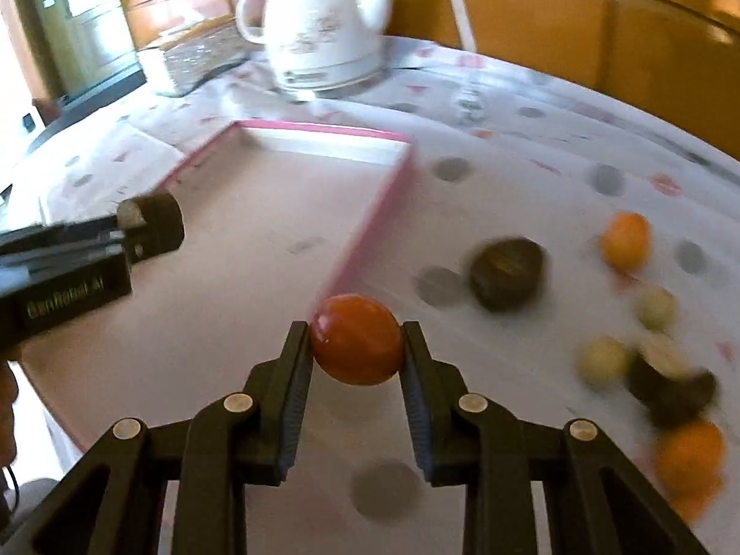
how wide would u say the red-orange tomato-like fruit is
Roughly is fine. Don't use digits. Three centimetres.
Looking at this photo, what's the depth of the red-orange tomato-like fruit? Roughly is fine. Don't use digits. Eleven centimetres.
